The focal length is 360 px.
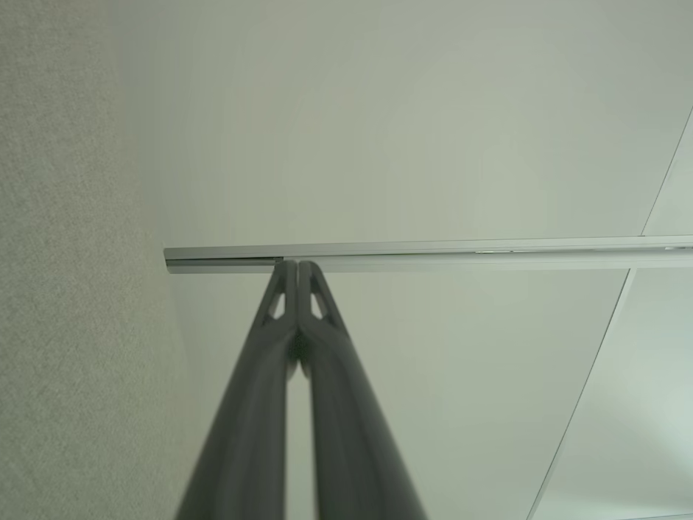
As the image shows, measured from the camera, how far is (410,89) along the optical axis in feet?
2.061

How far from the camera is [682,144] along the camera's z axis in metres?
0.710

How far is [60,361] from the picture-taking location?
20.1 cm

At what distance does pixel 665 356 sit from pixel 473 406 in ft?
1.616

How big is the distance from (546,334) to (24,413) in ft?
3.217

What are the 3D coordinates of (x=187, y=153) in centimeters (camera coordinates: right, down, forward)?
(-29.0, -19.5, 62.6)

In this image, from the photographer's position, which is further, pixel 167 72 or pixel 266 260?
pixel 266 260

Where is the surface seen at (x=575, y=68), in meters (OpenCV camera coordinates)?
(0.392, -0.329, 0.635)

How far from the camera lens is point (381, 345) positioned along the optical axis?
87.3 cm

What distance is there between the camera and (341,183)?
0.689 m

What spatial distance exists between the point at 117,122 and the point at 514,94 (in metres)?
0.633

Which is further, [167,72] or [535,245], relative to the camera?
[535,245]

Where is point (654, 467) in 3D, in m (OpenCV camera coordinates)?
(0.941, 0.635, 1.171)

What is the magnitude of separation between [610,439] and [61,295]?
1.375 meters

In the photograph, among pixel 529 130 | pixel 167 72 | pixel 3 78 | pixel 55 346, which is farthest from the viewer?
pixel 529 130

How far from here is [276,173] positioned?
665 mm

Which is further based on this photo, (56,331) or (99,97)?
(99,97)

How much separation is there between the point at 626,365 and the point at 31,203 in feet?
4.007

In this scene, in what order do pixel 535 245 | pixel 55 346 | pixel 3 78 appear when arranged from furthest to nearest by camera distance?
1. pixel 535 245
2. pixel 55 346
3. pixel 3 78

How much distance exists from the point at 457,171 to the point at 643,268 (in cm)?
50.3

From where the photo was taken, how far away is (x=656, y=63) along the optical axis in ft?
2.109

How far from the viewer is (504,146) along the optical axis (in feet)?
2.261

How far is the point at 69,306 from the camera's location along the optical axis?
0.690 feet
